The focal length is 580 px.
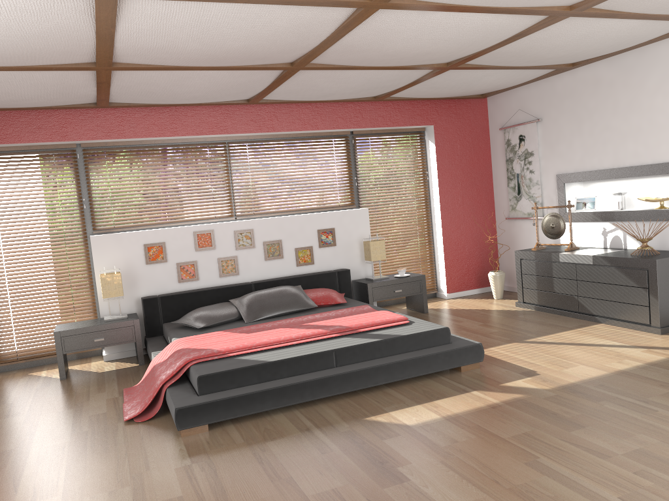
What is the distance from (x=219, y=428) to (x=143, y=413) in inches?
26.3

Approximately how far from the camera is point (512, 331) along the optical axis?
518 cm

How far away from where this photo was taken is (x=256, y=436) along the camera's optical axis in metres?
3.33

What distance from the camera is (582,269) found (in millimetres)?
5331

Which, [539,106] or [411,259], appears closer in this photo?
[539,106]

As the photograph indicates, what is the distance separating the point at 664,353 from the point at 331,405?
242 centimetres

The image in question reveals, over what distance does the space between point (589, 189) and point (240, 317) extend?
12.8 feet

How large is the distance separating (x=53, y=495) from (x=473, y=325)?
3880 mm

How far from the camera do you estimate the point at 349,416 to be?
3511 millimetres

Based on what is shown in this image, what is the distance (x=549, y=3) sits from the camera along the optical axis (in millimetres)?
3513

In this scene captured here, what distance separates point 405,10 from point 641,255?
119 inches

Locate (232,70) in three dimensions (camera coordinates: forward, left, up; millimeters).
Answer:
(4412, 774, 1371)

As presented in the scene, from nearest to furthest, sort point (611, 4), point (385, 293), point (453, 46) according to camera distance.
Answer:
point (611, 4) → point (453, 46) → point (385, 293)

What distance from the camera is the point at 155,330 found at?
18.1 ft

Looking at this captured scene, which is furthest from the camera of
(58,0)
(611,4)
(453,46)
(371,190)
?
(371,190)

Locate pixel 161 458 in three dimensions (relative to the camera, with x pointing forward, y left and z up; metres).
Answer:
(3.16, 0.94, -1.13)

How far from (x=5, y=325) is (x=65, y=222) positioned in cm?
110

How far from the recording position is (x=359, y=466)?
2835 mm

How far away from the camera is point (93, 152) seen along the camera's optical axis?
223 inches

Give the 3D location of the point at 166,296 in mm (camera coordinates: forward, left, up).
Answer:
(5537, 1602, -440)

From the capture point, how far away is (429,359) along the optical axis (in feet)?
13.2

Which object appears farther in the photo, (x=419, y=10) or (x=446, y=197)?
(x=446, y=197)
